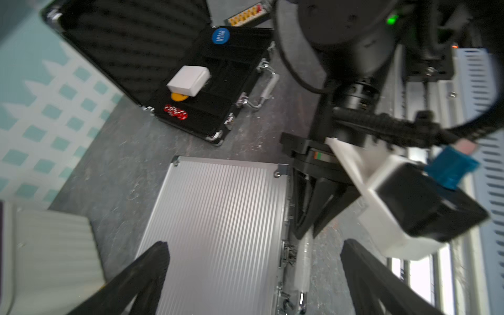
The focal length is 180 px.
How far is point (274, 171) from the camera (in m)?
0.246
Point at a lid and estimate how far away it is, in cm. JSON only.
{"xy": [135, 37], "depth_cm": 34.0}
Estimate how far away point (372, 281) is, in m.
0.069
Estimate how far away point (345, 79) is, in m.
0.158
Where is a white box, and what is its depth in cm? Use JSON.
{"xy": [191, 77], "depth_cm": 41.0}
